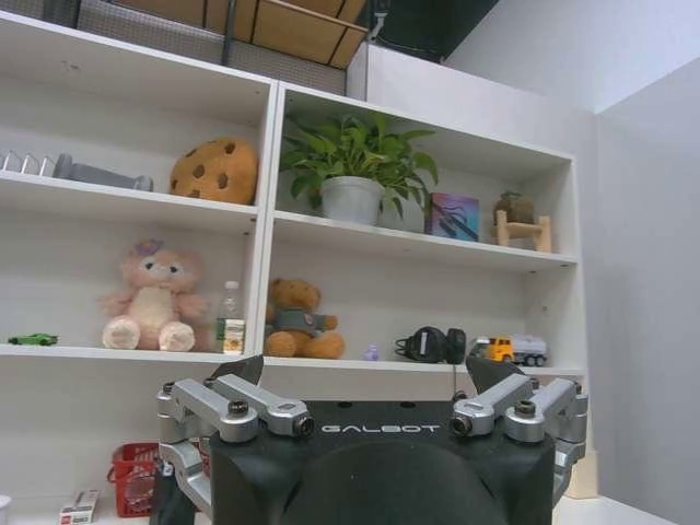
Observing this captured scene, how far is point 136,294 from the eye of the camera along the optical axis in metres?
1.015

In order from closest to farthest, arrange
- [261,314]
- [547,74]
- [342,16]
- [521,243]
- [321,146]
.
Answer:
1. [261,314]
2. [321,146]
3. [342,16]
4. [521,243]
5. [547,74]

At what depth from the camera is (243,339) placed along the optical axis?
3.238 feet

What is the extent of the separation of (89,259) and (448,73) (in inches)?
53.84

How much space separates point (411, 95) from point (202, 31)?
2.376 ft

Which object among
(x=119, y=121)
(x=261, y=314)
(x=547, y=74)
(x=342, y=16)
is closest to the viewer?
(x=261, y=314)

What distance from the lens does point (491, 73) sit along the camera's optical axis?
8.871ft

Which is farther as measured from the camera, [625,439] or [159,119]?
[625,439]

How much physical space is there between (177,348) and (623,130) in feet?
6.025

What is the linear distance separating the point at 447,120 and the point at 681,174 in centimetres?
83.1

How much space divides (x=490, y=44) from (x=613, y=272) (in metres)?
1.806

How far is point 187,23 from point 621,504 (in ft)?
6.081

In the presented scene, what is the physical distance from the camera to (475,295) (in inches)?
58.29

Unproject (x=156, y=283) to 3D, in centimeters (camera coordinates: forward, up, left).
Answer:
(102.4, -4.7, 45.2)

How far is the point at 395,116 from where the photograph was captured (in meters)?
1.202

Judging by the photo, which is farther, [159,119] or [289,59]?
[289,59]

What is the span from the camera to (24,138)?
3.563ft

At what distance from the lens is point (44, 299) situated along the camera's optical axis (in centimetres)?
104.2

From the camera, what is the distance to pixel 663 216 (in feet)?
5.023

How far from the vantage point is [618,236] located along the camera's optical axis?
1681 millimetres

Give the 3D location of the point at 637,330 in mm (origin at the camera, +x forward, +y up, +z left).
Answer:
(1560, -244, -1065)

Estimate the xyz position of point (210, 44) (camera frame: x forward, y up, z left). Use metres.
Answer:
(1.322, 0.683, 0.420)
